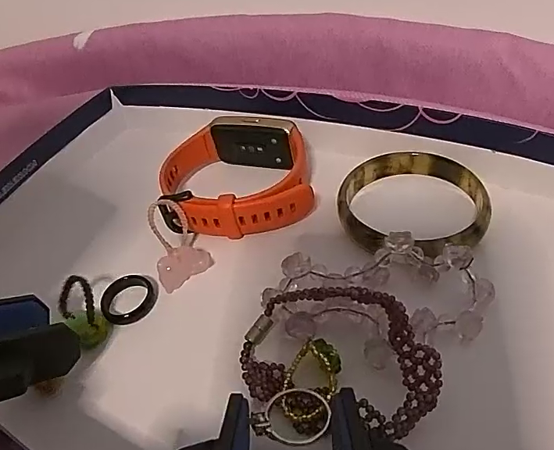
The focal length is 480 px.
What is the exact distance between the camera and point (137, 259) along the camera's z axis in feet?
0.641

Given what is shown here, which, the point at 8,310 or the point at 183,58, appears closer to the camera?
the point at 8,310

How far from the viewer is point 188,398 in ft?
0.468

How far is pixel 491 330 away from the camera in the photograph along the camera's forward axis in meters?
0.142

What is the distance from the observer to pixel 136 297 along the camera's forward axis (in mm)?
179

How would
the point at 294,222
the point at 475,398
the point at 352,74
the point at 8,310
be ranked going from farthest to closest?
the point at 352,74
the point at 294,222
the point at 8,310
the point at 475,398

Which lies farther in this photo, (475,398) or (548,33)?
(548,33)

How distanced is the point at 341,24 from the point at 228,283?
0.180 meters

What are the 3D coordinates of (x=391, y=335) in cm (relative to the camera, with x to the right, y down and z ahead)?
(3.4, 3.3, 13.8)

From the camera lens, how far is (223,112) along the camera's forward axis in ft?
0.816

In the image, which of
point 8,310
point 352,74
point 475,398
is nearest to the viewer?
point 475,398

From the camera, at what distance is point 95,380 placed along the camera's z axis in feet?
0.502

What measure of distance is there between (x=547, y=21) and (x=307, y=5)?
14.6cm

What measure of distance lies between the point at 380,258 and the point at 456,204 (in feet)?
0.170

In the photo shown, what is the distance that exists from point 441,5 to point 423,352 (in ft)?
0.680

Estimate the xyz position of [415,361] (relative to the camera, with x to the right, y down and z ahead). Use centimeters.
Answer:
(3.9, 3.8, 12.6)

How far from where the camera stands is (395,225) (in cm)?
18.4

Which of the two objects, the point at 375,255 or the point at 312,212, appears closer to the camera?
the point at 375,255

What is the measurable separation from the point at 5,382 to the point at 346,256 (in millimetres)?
124

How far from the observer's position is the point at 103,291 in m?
0.185

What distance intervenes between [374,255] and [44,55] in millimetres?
383

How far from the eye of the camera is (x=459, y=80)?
0.242m

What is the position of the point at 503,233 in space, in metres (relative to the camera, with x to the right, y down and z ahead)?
(0.088, 0.001, 0.172)
